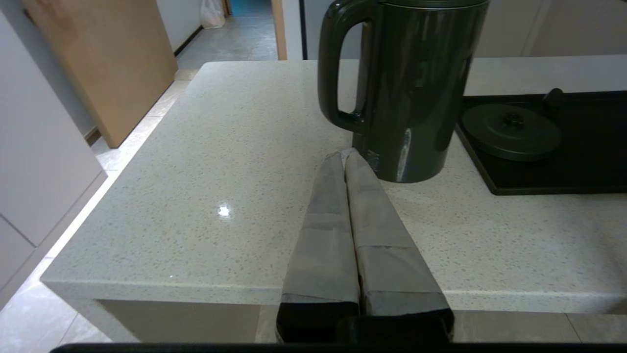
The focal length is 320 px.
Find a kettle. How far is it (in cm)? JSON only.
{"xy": [421, 33], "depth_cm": 31.9}
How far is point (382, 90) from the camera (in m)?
0.372
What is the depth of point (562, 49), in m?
1.449
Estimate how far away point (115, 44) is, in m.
1.761
